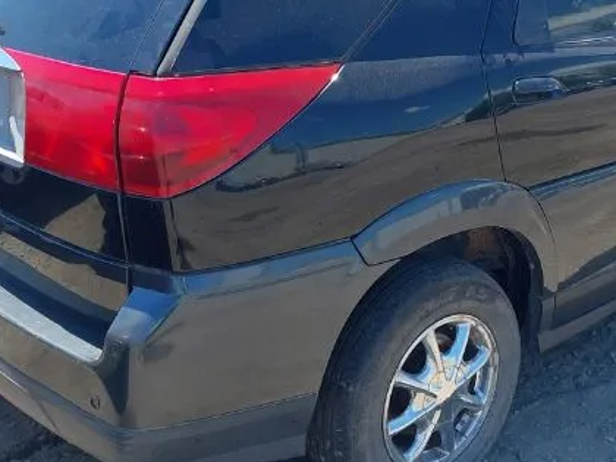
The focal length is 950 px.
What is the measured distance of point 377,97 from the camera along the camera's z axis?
8.07 ft

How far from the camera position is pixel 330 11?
95.6 inches

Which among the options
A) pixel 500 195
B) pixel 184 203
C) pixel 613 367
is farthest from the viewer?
pixel 613 367

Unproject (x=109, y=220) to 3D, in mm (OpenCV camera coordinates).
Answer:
(-473, -28, 2341)

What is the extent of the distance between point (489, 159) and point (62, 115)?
1.18 m

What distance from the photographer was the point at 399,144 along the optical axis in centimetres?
250

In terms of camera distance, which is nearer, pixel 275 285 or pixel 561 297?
pixel 275 285

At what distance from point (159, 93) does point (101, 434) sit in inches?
33.6

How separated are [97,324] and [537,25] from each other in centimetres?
155

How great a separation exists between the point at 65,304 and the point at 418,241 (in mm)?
941

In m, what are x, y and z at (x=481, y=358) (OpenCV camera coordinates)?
(0.54, 0.40, 2.98)

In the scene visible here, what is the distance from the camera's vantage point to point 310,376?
2.53 m

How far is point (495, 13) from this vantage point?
2.75 metres

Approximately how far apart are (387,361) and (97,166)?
95 cm

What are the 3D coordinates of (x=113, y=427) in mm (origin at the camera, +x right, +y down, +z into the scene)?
(-462, 467, 2391)

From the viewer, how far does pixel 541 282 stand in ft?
10.1

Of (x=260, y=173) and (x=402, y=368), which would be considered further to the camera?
(x=402, y=368)

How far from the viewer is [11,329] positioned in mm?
2620

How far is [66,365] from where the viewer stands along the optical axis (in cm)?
245

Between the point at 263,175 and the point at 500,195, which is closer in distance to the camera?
the point at 263,175

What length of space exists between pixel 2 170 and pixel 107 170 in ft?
1.71

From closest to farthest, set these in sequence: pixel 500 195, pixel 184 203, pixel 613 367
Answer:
1. pixel 184 203
2. pixel 500 195
3. pixel 613 367

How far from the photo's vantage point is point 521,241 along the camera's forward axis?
2964 mm
